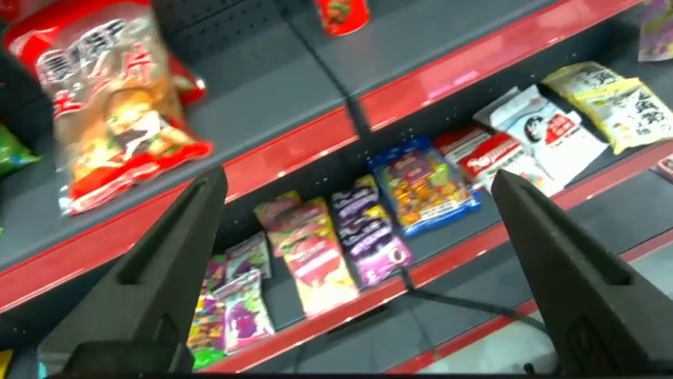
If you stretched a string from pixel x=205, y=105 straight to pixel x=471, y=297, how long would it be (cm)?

about 88.3 centimetres

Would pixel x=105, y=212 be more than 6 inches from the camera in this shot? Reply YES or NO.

YES

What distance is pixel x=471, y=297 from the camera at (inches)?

about 39.5 inches

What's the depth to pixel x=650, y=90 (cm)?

about 79.3 centimetres

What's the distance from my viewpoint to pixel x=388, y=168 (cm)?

about 80.7 centimetres

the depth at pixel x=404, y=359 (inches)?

about 37.7 inches

